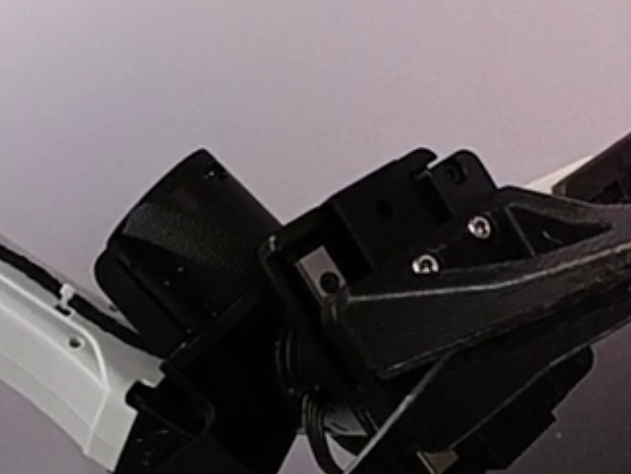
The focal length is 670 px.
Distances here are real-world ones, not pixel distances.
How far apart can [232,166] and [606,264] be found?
521mm

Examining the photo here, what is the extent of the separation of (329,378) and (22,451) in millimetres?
598

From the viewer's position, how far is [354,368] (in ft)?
0.547

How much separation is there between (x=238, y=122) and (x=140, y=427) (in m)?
0.384

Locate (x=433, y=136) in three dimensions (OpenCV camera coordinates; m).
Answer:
(0.114, -0.097, 0.639)

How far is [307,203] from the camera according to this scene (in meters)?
0.633

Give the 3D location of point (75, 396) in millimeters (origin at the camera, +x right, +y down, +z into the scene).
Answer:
(-106, 70, 278)

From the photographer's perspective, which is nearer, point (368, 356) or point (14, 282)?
point (368, 356)

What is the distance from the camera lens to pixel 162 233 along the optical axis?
0.239m

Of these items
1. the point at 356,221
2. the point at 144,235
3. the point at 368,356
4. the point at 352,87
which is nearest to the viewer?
the point at 368,356

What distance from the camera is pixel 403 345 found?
0.492ft

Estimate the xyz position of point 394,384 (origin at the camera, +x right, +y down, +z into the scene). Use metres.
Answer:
(0.020, 0.036, 0.161)

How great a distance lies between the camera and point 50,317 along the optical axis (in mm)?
286

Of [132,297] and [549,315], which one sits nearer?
[549,315]

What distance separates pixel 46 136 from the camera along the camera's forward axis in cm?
57.3

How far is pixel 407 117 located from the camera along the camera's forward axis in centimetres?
63.0

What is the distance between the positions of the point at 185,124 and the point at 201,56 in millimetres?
64

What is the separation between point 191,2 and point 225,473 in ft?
1.441

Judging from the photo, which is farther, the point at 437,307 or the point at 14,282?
the point at 14,282

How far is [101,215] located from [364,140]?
0.841 feet

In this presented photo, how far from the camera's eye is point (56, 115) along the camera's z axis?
570mm

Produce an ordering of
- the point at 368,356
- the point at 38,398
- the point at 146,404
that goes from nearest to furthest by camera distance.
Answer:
the point at 368,356, the point at 146,404, the point at 38,398

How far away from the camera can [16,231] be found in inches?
23.22
